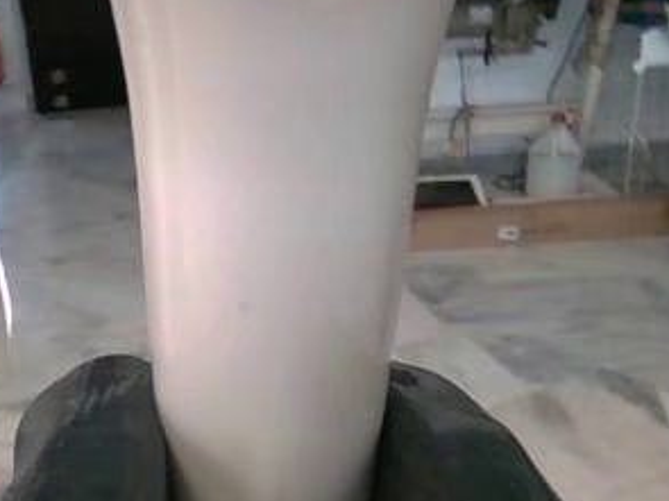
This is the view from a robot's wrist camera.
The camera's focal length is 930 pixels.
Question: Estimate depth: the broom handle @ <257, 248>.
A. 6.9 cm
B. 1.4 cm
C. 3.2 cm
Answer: A

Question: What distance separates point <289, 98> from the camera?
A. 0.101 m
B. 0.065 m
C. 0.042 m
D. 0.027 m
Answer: B

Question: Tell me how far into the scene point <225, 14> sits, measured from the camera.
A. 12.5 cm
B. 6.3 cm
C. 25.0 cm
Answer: B

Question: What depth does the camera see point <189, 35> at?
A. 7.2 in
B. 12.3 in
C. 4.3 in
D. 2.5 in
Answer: D

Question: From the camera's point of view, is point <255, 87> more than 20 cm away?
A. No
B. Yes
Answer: A

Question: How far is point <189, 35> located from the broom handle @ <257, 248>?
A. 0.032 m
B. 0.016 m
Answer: B

